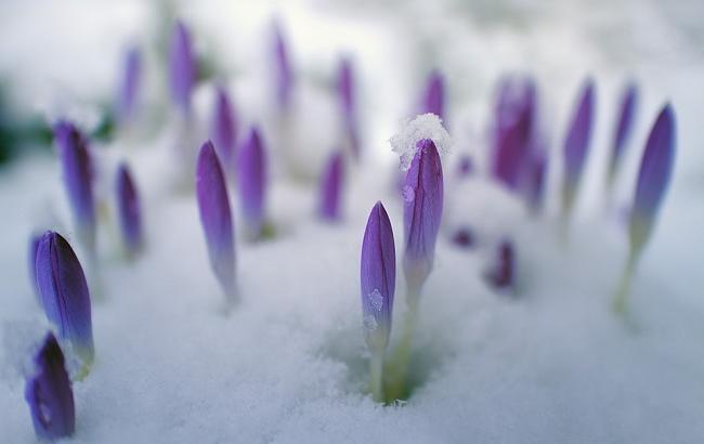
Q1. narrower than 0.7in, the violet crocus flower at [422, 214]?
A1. Yes.

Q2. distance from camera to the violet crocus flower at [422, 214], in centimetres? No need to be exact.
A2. About 22cm.

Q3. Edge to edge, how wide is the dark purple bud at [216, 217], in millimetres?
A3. About 7mm.

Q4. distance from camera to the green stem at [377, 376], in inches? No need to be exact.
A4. About 9in.

